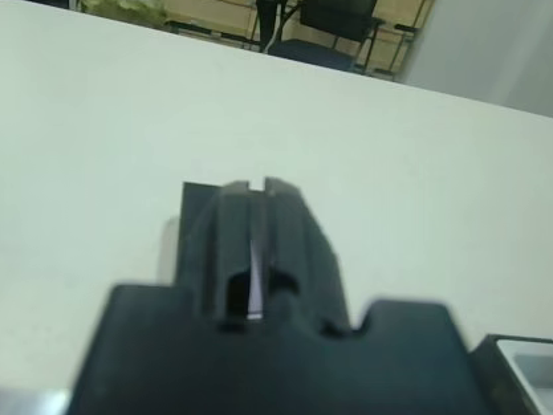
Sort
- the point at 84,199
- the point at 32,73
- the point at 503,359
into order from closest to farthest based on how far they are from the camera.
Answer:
the point at 503,359 → the point at 84,199 → the point at 32,73

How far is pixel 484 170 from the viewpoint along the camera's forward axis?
422 millimetres

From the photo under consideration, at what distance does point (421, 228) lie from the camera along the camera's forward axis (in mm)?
294

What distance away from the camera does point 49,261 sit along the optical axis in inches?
7.29

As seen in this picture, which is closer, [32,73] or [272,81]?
[32,73]

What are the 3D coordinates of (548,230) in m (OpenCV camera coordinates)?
(0.226, 0.019, 0.340)

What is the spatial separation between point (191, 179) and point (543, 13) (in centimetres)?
275.1

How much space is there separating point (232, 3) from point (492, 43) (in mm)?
1549

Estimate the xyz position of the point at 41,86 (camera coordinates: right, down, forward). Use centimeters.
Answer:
(-21.6, -11.1, 35.1)

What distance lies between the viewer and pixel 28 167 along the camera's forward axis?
0.801 feet

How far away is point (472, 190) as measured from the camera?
1.224 ft

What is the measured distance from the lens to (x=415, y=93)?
25.08 inches

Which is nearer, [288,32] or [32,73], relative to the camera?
[32,73]

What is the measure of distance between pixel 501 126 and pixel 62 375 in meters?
0.621

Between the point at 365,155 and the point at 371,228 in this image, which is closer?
the point at 371,228

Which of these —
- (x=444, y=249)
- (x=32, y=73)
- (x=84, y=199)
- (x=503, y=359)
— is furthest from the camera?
(x=32, y=73)

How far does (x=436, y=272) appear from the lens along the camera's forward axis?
0.252 metres

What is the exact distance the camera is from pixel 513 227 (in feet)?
1.074

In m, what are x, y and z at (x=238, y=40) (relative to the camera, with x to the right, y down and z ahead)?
(-0.241, -1.038, 2.458)

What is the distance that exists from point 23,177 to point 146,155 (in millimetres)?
84

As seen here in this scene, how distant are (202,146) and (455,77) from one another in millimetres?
2614

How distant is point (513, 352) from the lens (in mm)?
182

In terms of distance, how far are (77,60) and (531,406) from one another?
1.601 ft
